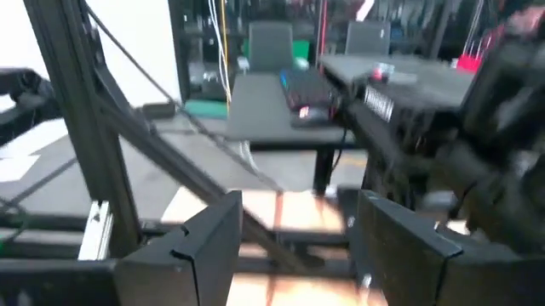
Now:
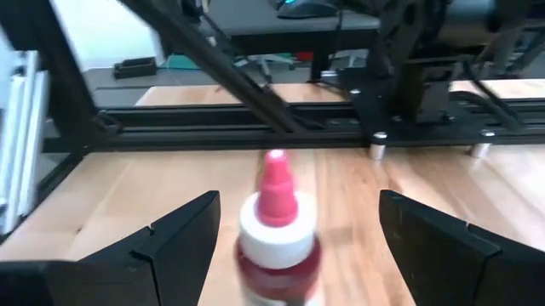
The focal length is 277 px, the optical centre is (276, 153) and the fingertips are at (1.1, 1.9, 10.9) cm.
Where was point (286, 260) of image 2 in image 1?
out of view
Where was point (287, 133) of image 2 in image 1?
[289, 269]
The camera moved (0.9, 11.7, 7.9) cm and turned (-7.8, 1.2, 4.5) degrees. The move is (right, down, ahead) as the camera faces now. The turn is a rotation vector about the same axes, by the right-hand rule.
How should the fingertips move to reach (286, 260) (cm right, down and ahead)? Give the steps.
Same point in image 1: out of view, so can't triangulate
Estimated depth ≈ 9.2 cm
Right of the camera = (x - centre x) * depth / focal length = (286 - 276) * 9.2 / 277 = 0.3 cm
Down from the camera = (y - centre y) * depth / focal length = (260 - 153) * 9.2 / 277 = 3.6 cm
Offset = (right, down, depth) - fingertips = (0.3, 3.6, 9.2) - (1.1, 1.9, 10.9) = (-0.8, 1.7, -1.7) cm
Between the fingers? maybe
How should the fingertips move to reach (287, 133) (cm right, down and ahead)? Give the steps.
Same point in image 1: (289, 269)
Lens distortion: small
Without the rotation = (289, 269) rotated by (7.8, -1.2, -4.5) degrees = (290, 226)
Shift in y = 226 - 133 = 93 px
Pixels from centre = 226 - 153 = 73 px
Depth = (focal length * move down - pixels from centre * move ahead) / shift = (277 * 11.7 - 73 * 7.9) / 93 = (3240.9 - 576.7) / 93 = 2664.2 / 93 = 28.6 cm
Right of the camera = (x - centre x) * depth / focal length = (287 - 276) * 28.6 / 277 = 1.1 cm
Down from the camera = (y - centre y) * depth / focal length = (133 - 153) * 28.6 / 277 = -2.1 cm
Offset = (right, down, depth) - fingertips = (1.1, -2.1, 28.6) - (1.1, 1.9, 10.9) = (0.0, -4.0, 17.7) cm
Between the fingers? no
